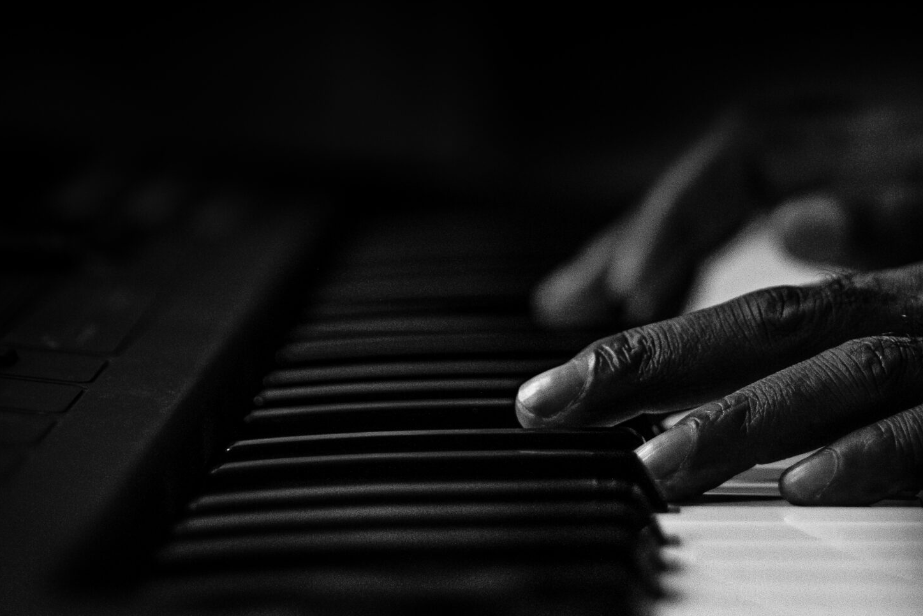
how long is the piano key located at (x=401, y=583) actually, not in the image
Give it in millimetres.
90 millimetres.
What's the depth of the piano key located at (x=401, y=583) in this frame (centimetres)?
30 centimetres.
